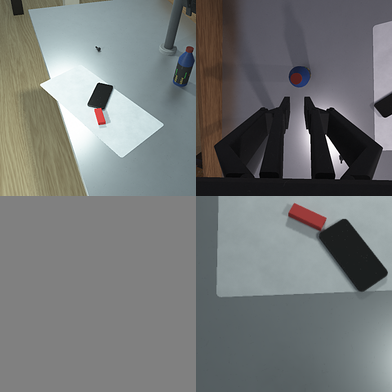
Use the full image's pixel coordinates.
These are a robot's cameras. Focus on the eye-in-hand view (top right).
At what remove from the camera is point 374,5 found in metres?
0.350

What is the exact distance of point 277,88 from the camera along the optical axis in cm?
49.0

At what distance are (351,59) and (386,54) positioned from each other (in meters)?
0.114

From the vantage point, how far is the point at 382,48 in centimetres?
37.6

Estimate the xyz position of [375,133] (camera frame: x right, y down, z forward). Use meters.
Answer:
(0.354, 0.151, 0.460)

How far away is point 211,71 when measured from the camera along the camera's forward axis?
466mm

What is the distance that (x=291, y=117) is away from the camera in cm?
51.7

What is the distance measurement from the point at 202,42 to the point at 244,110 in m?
0.324

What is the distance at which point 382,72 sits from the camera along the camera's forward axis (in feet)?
1.295

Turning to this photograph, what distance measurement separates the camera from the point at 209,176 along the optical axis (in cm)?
62.4

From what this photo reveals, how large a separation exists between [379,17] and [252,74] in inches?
20.59

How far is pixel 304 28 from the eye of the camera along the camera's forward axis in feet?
1.331

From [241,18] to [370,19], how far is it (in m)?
0.485

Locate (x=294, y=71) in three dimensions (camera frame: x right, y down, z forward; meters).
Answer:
(0.002, -0.078, 0.310)

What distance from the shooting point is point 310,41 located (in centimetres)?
41.3

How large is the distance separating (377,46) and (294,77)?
1.100ft

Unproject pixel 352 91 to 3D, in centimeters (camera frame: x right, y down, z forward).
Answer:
(24.0, -2.4, 43.4)
